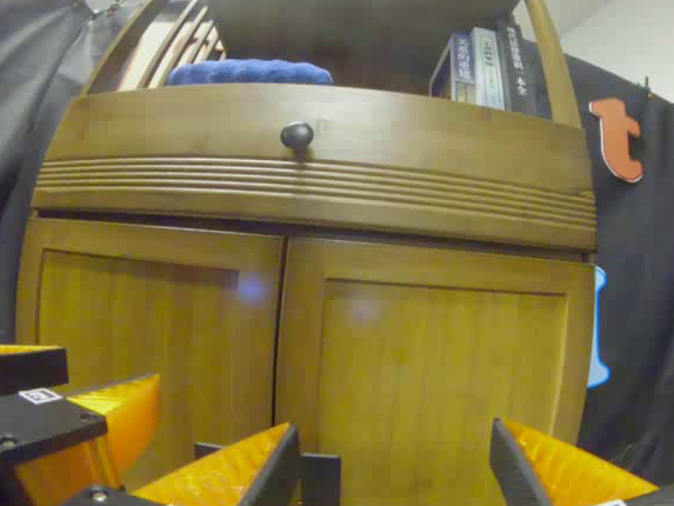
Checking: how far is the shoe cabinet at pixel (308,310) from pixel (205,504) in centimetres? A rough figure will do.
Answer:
20 centimetres
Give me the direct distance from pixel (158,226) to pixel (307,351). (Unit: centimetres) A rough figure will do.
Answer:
16 centimetres
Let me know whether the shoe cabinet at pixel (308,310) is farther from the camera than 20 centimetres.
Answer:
yes
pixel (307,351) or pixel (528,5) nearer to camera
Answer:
pixel (307,351)
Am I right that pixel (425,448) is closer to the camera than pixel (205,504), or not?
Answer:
no
